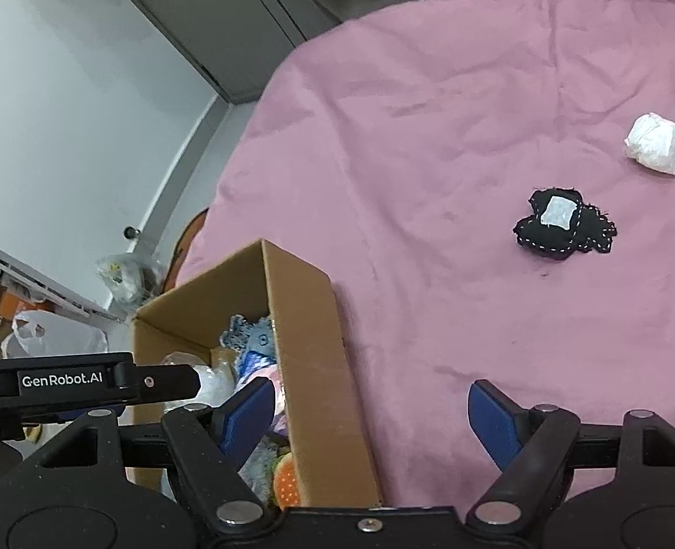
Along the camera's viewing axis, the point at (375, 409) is 0.305 meters out.
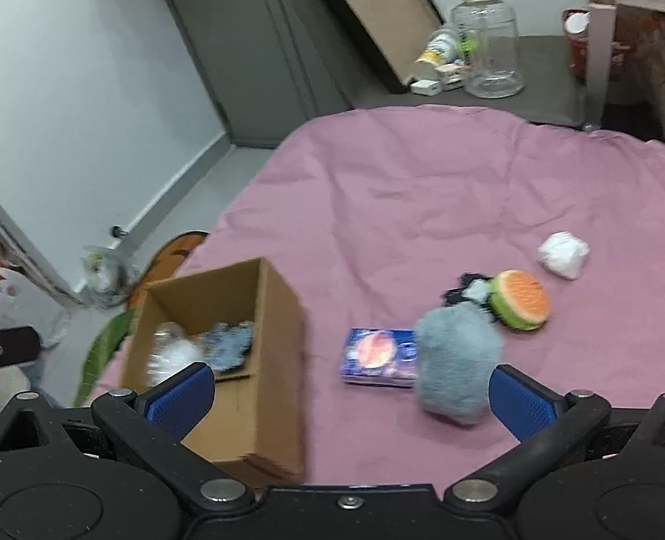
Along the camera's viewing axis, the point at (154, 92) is 1.408 meters out.
